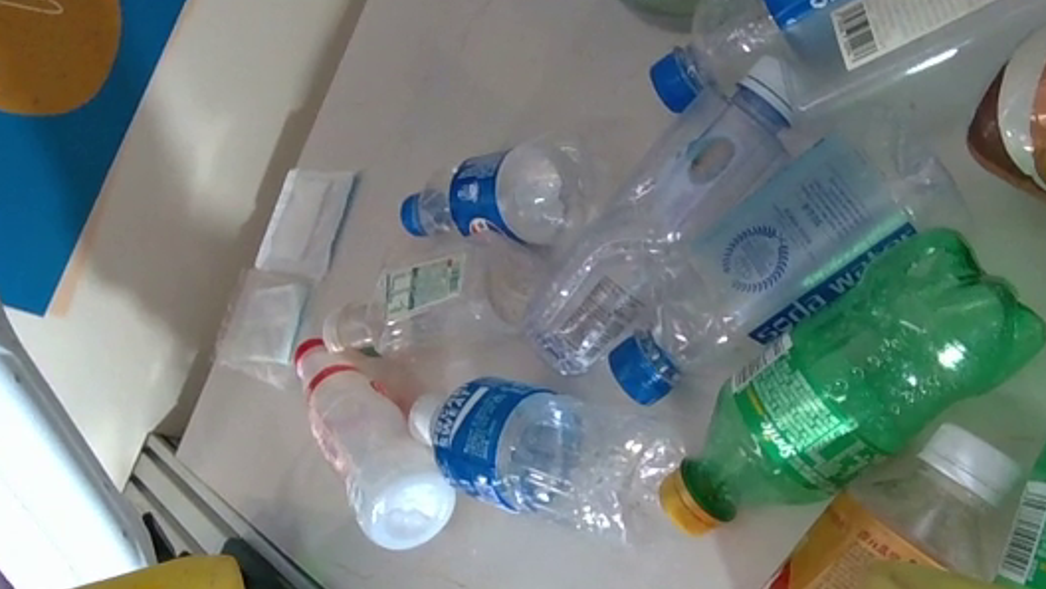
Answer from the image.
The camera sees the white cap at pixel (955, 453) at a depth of 263 mm.
